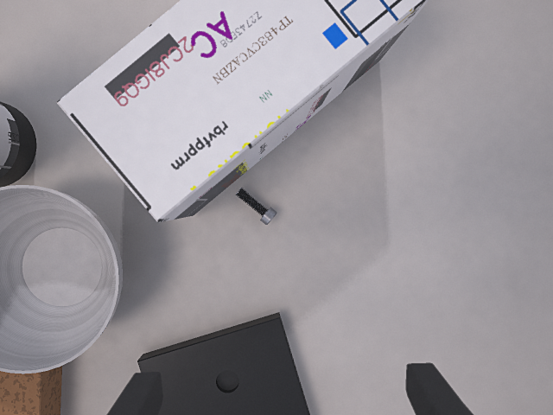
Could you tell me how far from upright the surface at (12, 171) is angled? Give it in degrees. 0
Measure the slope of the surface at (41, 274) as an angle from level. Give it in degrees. 0
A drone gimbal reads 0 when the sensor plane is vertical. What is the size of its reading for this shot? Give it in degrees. 88
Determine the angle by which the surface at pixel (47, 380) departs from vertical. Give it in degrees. 0
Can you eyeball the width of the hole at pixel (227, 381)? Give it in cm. 1.2
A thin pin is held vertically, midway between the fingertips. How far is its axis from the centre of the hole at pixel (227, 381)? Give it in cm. 5.3
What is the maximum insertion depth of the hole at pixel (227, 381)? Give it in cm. 0.3
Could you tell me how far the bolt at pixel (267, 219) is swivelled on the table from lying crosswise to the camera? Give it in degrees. 40
